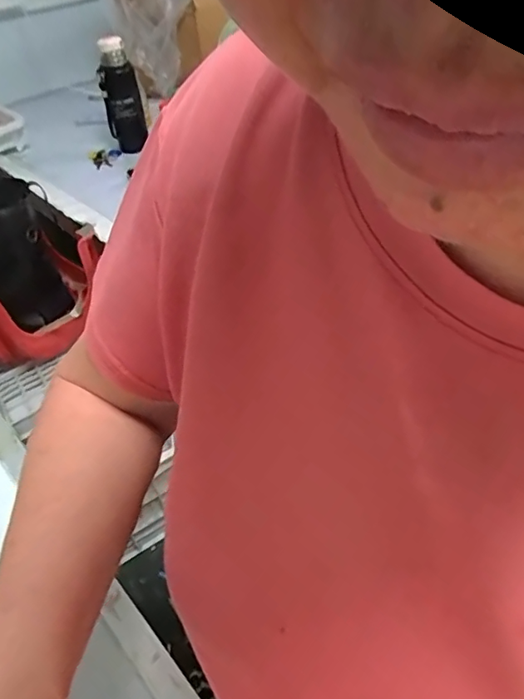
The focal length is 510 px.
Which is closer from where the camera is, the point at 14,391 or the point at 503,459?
the point at 503,459

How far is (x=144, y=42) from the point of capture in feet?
4.376

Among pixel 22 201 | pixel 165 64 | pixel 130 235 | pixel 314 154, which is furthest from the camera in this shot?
pixel 165 64

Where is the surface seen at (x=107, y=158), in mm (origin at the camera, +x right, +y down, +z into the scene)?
(-347, -430, 1159)

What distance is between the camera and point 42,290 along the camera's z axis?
36.90 inches

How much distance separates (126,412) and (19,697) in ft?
0.589

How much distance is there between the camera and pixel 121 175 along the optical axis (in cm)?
111.6

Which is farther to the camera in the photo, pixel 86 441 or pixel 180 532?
pixel 86 441

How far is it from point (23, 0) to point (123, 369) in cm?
163.8

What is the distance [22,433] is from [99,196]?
494 millimetres

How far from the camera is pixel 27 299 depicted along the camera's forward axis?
0.904 metres

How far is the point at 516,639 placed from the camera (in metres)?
0.166

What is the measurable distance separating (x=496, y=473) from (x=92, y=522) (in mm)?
221

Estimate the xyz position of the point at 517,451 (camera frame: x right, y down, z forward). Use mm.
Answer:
(81, 32, 163)

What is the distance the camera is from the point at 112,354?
1.052ft

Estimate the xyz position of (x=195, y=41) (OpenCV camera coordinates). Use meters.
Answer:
(-0.164, -0.754, 1.260)

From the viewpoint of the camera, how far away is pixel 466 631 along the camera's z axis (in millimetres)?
176

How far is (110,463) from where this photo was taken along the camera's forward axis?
0.320 meters

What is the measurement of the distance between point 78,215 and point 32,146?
1.528 feet

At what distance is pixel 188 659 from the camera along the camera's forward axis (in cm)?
100.1

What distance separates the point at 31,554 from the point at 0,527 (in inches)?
12.34

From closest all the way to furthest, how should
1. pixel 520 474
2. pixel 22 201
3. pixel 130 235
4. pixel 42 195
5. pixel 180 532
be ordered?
pixel 520 474 < pixel 180 532 < pixel 130 235 < pixel 22 201 < pixel 42 195

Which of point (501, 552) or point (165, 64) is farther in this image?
point (165, 64)
